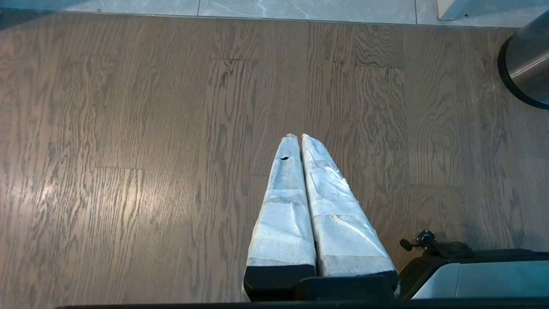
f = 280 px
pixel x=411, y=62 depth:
754 mm
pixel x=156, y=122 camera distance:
733 mm
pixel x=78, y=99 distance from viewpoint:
751 mm
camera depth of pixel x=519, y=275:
398 mm
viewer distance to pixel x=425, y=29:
774 mm
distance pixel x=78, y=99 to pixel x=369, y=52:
807 mm
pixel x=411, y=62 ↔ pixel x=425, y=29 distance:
115 mm
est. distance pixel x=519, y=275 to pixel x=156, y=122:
788 mm
